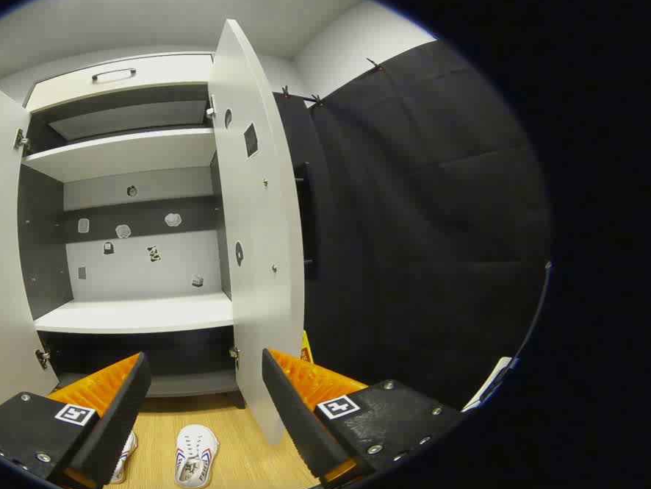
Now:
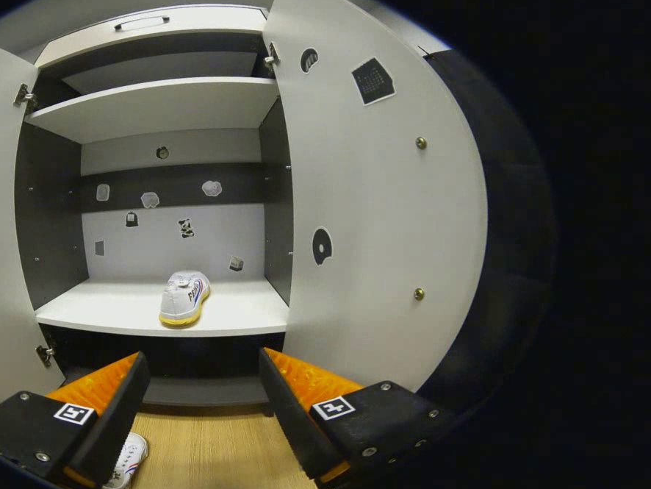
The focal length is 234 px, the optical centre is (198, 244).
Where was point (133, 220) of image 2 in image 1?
[109, 249]
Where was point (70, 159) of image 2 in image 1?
[56, 196]
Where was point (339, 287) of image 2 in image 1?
[250, 278]
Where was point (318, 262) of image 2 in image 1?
[239, 265]
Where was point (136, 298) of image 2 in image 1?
[117, 309]
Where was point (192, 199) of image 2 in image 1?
[158, 229]
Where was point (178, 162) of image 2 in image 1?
[145, 198]
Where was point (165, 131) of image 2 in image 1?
[133, 172]
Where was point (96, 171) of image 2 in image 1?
[78, 207]
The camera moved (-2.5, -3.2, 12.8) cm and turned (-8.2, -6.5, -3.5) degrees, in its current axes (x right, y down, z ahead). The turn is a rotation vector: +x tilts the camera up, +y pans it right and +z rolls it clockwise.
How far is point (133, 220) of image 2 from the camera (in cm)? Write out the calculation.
Same point in image 1: (109, 249)
Lens distortion: small
Without the rotation = (109, 249) rotated by (8.2, 6.5, 3.5) degrees = (139, 211)
Parallax in y = 211 - 220 = -9 px, too small to triangulate
Depth by eye ≈ 61.2 cm
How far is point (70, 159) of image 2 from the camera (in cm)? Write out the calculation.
Same point in image 1: (56, 196)
Lens distortion: too large to triangulate
Depth by eye ≈ 52.8 cm
